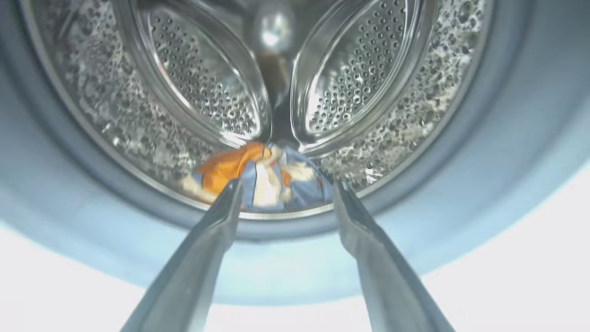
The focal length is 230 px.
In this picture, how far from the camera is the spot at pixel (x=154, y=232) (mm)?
about 202 mm
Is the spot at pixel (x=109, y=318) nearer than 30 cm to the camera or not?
yes
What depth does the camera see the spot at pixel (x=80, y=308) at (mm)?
about 179 mm
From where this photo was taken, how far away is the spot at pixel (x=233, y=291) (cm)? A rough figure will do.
about 20 cm
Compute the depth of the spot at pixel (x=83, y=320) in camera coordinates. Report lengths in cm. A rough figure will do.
about 19 cm
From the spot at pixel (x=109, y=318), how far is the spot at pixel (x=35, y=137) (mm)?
about 158 mm
